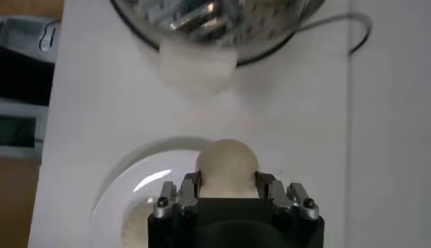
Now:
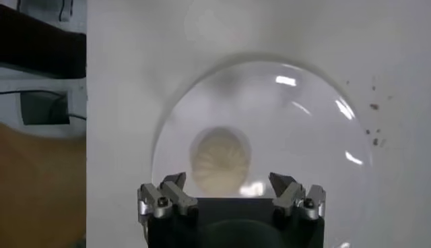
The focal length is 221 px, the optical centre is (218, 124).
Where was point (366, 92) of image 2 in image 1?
hidden
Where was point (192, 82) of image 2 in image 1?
[132, 160]
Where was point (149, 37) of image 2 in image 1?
[103, 120]
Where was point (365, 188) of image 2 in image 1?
out of view
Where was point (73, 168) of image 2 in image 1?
[31, 185]
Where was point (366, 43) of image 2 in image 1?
[273, 141]
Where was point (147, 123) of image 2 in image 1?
[91, 189]
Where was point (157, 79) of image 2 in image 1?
[105, 154]
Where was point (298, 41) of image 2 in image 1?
[221, 135]
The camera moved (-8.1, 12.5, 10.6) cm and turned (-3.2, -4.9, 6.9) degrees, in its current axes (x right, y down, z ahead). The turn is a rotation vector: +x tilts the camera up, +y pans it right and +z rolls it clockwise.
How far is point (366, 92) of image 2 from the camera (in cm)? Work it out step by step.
Match in image 1: hidden, so can't triangulate
Estimated depth ~ 35.1 cm
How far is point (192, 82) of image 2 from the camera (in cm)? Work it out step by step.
Match in image 1: (132, 160)
Lens distortion: small
Corrected for the turn = (132, 160) rotated by (3.2, 4.9, -6.9) degrees = (158, 155)
Shift in y = 155 - 82 = 73 px
Pixels from centre = 155 - 124 = 31 px
Depth = (focal length * move down - pixels from centre * move ahead) / shift = (221 * 12.5 - 31 * 10.6) / 73 = (2762.5 - 328.6) / 73 = 2433.9 / 73 = 33.3 cm
